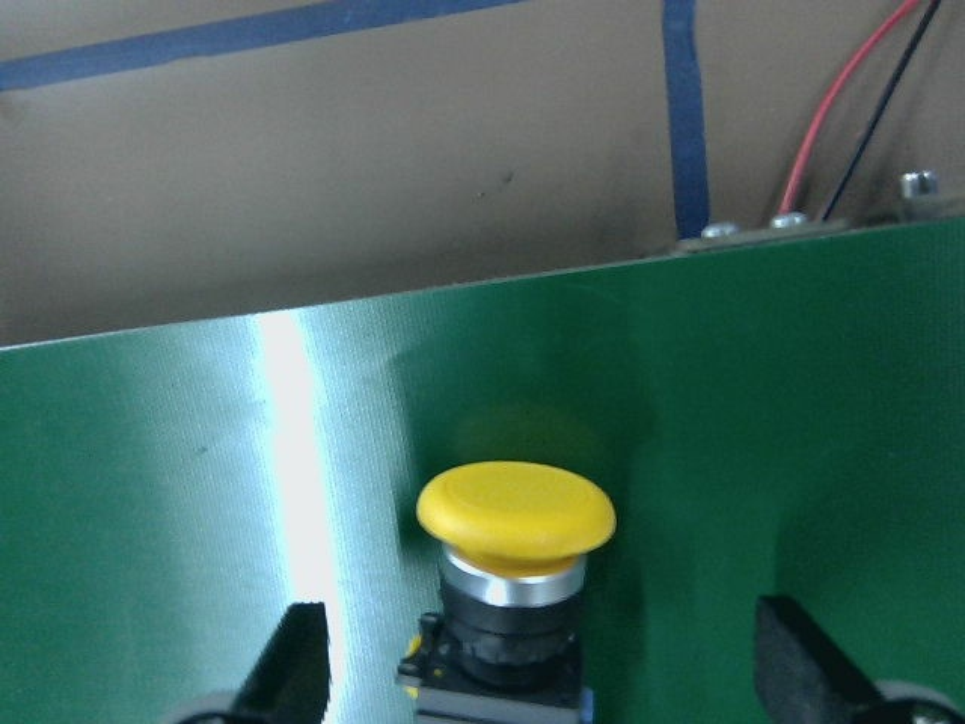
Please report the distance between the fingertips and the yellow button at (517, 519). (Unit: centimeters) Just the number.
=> 3.3
